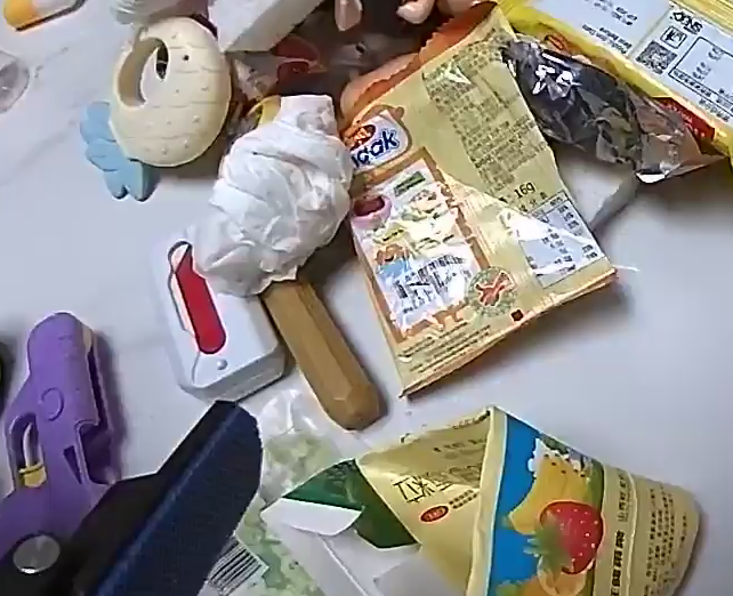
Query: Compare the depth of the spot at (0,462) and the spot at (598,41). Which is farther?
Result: spot at (0,462)
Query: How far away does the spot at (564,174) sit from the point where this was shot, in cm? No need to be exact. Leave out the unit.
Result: 24
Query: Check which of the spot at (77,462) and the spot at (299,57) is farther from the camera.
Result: spot at (299,57)
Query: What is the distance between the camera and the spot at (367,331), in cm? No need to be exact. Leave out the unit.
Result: 25
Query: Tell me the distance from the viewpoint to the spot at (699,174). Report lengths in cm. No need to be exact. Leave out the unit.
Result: 25
